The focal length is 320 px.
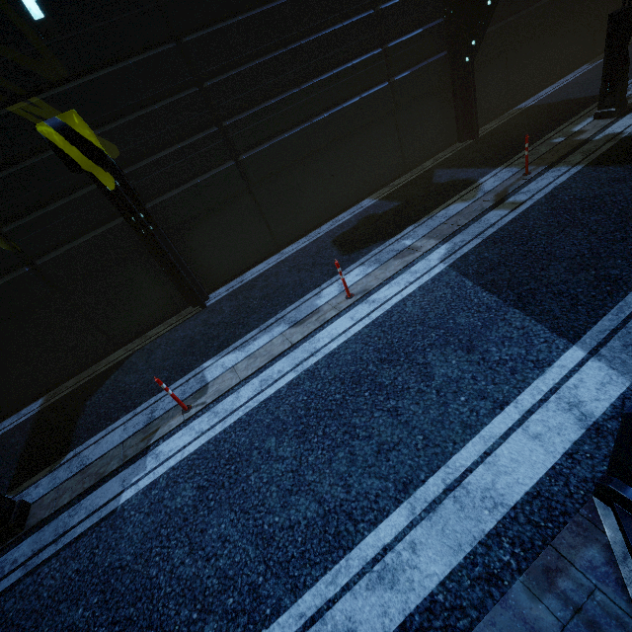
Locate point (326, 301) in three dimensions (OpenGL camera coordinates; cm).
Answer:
(24, 34, -741)

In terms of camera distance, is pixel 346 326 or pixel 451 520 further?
pixel 346 326

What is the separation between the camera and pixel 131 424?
653cm

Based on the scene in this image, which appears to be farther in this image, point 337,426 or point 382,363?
point 382,363

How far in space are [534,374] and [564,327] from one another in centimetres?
99

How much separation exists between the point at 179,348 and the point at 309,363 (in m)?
4.19

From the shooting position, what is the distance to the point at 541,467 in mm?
3320

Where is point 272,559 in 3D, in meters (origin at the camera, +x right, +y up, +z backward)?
(-0.50, -2.78, -3.60)

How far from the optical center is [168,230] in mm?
9102

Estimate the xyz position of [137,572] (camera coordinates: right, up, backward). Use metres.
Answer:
(-2.30, -3.30, -4.07)

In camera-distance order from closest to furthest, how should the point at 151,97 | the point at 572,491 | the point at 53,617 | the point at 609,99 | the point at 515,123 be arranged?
the point at 572,491, the point at 53,617, the point at 151,97, the point at 609,99, the point at 515,123

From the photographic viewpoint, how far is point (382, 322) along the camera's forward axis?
6.05 meters

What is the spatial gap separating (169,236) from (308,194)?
4.72 metres

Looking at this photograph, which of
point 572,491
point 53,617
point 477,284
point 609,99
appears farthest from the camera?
point 609,99

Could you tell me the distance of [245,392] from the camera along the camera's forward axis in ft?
19.6

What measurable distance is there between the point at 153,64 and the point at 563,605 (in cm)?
1144

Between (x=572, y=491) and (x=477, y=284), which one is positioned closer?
(x=572, y=491)

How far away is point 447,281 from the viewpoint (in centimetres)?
625

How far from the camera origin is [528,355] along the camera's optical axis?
4.36 meters

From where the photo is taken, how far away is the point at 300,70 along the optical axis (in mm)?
9156

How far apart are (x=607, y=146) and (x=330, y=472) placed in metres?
10.4

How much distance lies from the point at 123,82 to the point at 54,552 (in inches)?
374

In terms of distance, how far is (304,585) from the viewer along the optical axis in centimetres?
330
